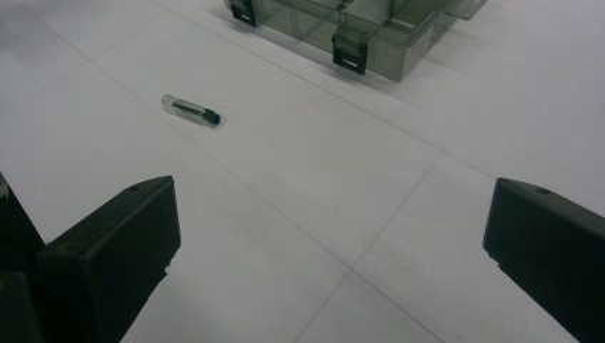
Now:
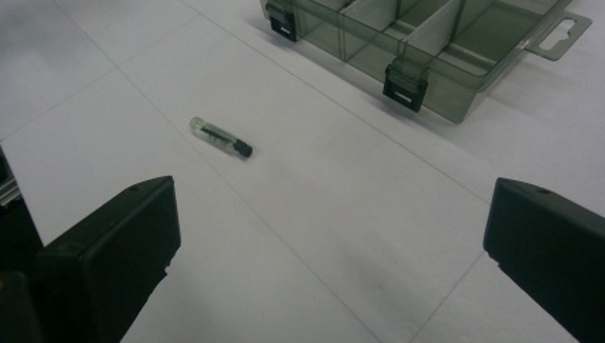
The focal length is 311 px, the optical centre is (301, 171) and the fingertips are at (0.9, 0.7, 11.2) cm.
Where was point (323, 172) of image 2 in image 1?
[285, 130]
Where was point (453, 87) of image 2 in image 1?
[386, 47]
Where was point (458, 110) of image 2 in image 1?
[397, 69]
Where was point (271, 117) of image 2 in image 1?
[237, 90]
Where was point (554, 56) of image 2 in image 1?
[467, 16]
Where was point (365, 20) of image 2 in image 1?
[316, 2]
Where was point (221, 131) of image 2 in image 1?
[190, 104]
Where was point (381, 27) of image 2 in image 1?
[332, 6]
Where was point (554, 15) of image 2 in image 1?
out of view
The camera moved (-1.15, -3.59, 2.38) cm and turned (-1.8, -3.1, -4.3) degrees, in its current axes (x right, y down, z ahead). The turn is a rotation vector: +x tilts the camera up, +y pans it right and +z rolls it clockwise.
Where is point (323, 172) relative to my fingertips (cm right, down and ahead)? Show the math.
Match in image 1: (285, 130)
Lens distortion: small
With the camera's turn undone = (285, 130) rotated by (1.8, 3.1, 4.3) degrees = (305, 120)
Disparity in y = 120 − 172 = -52 px
Pixels from centre = 120 − 171 = -51 px
Depth = (focal length × move down − pixels from centre × move ahead) ÷ disparity = (311 × (-3.59) − (-51) × 2.38) ÷ (-52) = (-1116.49 − (-121.38)) ÷ (-52) = -995.11 ÷ (-52) = 19.1 cm
Right of the camera = (x − centre x) × depth ÷ focal length = (323 − 301) × 19.1 ÷ 311 = 1.4 cm
Down from the camera = (y − centre y) × depth ÷ focal length = (172 − 171) × 19.1 ÷ 311 = 0.1 cm
Offset = (right, down, depth) − fingertips = (1.4, 0.1, 19.1) − (0.9, 0.7, 11.2) = (0.5, -0.6, 7.9) cm
Is that point where the fingertips would close? no
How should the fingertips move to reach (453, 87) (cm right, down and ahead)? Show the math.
Match in image 1: (386, 47)
Lens distortion: small
With the camera's turn undone = (386, 47) rotated by (1.8, 3.1, 4.3) degrees = (415, 41)
Disparity in y = 41 − 87 = -46 px
Pixels from centre = 41 − 171 = -130 px
Depth = (focal length × move down − pixels from centre × move ahead) ÷ disparity = (311 × (-3.59) − (-130) × 2.38) ÷ (-46) = (-1116.49 − (-309.4)) ÷ (-46) = -807.09 ÷ (-46) = 17.5 cm
Right of the camera = (x − centre x) × depth ÷ focal length = (453 − 301) × 17.5 ÷ 311 = 8.6 cm
Down from the camera = (y − centre y) × depth ÷ focal length = (87 − 171) × 17.5 ÷ 311 = -4.7 cm
Offset = (right, down, depth) − fingertips = (8.6, -4.7, 17.5) − (0.9, 0.7, 11.2) = (7.7, -5.4, 6.3) cm
Is that point where the fingertips would close? no
